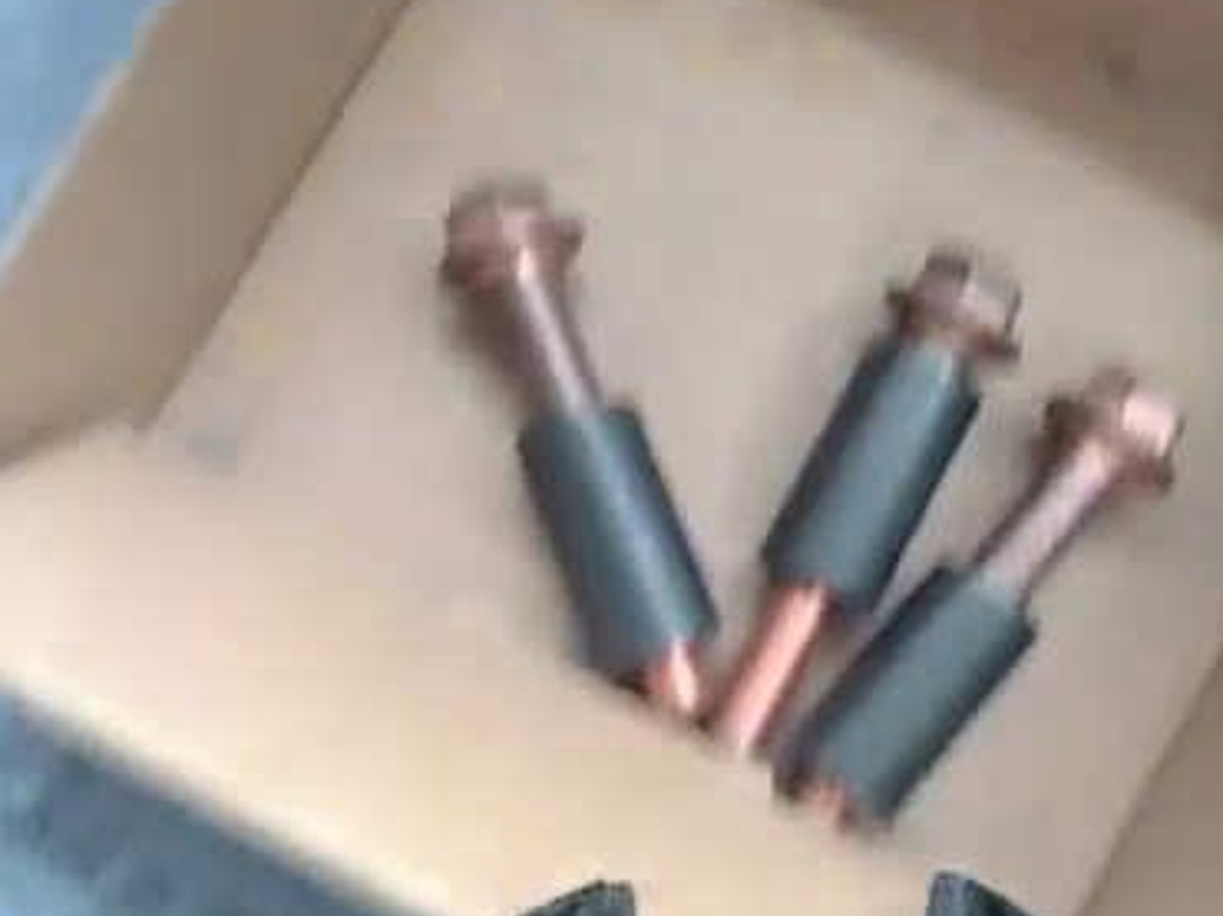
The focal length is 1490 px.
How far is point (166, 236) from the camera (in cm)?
18.4
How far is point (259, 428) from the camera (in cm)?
20.6
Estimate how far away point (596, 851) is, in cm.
17.5
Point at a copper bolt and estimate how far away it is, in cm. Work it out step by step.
Location: (1115, 428)
Edges: (983, 545), (1163, 400)
Apparent size = √((1163 - 983)² + (545 - 400)²) = 231 px
Physical size ≈ 3.0 cm
Depth = focal length × physical size / apparent size = 1490 × 3.0 / 231 = 19.4 cm
